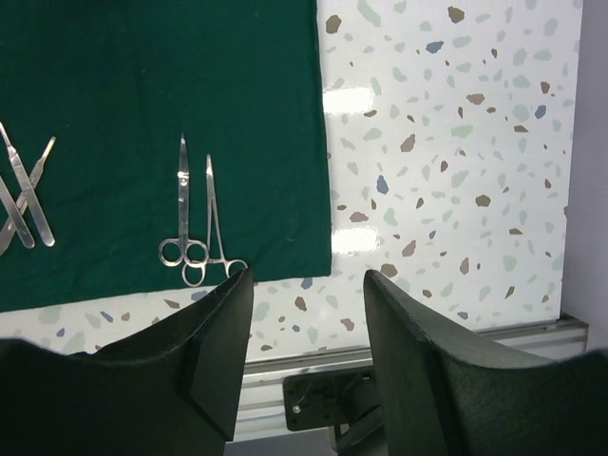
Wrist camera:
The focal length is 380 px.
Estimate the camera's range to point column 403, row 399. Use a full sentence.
The depth of point column 403, row 399 is 90 millimeters.
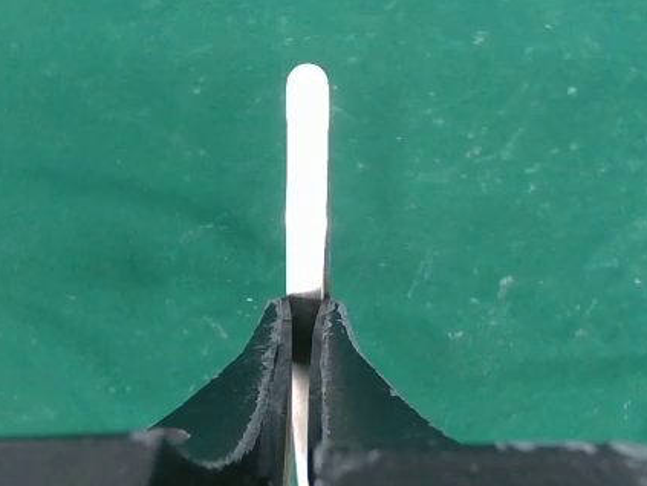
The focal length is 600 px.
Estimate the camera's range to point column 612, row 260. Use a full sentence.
The depth of point column 612, row 260 is 210 millimeters.
